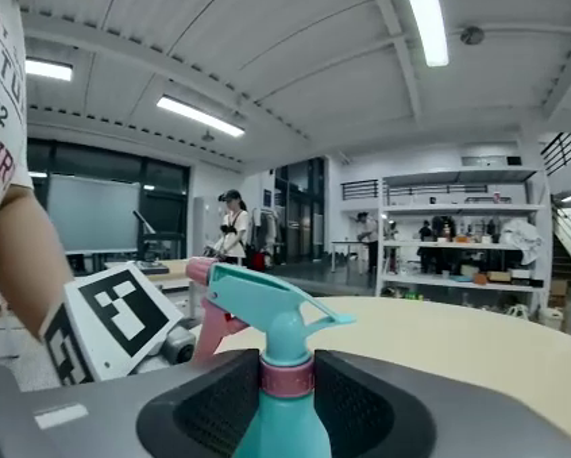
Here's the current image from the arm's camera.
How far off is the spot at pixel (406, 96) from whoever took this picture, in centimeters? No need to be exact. 219 centimeters from the camera.
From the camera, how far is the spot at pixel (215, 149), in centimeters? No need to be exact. Approximately 397 centimeters.
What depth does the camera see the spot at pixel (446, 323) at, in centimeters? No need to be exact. About 47 centimeters.
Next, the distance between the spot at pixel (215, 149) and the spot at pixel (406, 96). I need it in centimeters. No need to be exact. That's roughly 346 centimeters.
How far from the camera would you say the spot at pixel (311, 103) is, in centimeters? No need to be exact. The spot at pixel (311, 103) sits about 258 centimeters away.
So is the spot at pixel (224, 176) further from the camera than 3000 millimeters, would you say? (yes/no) yes
